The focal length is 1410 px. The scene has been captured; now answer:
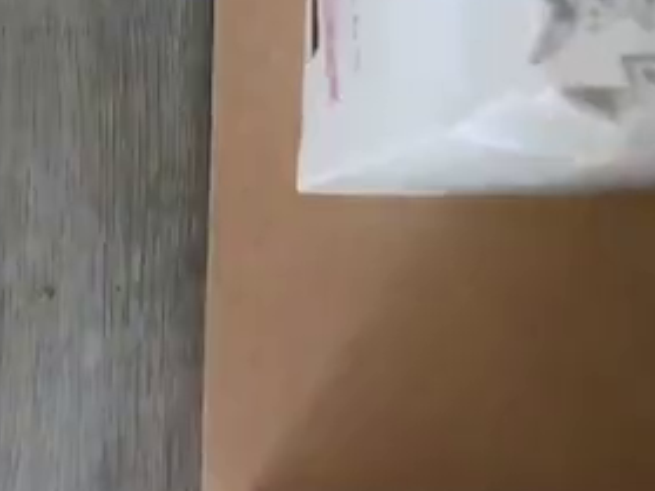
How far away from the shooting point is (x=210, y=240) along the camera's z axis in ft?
1.039

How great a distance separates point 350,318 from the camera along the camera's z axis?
0.318 m

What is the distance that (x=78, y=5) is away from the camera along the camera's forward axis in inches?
14.92

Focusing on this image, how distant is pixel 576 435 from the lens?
322 millimetres

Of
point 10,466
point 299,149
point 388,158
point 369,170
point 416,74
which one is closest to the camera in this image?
point 416,74

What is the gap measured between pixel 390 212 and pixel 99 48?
0.108 metres

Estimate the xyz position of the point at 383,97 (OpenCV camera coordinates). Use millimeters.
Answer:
(8, -22, 210)

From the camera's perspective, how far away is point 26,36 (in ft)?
1.235

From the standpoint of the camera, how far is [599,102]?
0.138 m

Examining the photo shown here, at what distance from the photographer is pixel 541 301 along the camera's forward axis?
32.2 centimetres

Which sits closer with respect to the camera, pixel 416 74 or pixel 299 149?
pixel 416 74

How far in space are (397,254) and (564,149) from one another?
0.515ft

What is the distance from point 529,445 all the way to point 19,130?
0.158 m

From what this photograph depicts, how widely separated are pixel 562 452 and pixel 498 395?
0.019 meters

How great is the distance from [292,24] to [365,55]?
0.314ft

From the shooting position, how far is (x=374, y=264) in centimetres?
31.8

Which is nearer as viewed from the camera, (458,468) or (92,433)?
(458,468)

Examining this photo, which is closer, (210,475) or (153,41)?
(210,475)

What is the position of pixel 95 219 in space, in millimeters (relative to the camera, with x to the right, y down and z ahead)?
(-63, -7, 379)

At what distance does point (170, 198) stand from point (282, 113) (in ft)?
0.248

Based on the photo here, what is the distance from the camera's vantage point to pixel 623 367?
1.063 ft

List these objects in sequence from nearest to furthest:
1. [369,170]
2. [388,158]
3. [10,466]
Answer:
[388,158] < [369,170] < [10,466]

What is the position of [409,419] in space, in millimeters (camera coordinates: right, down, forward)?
(18, 39, 319)
